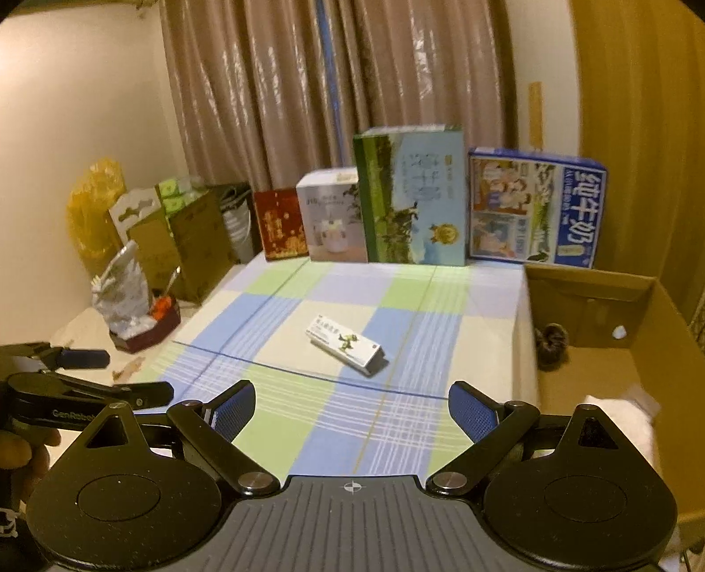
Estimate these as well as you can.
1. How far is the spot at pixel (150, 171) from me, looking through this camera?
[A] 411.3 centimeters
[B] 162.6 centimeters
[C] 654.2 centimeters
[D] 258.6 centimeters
B
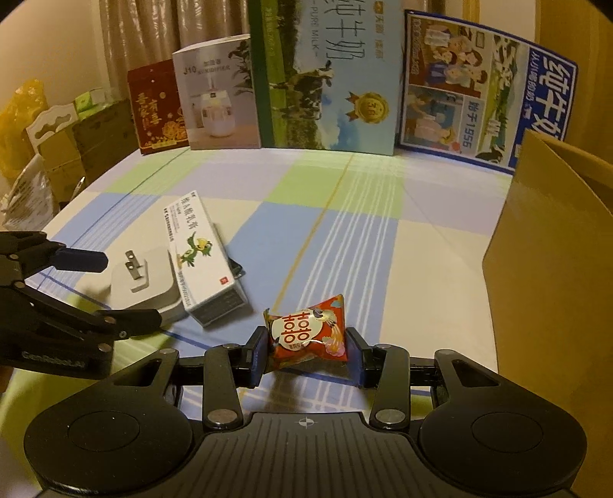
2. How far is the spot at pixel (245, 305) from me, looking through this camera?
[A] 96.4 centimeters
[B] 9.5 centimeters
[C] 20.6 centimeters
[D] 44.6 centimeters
C
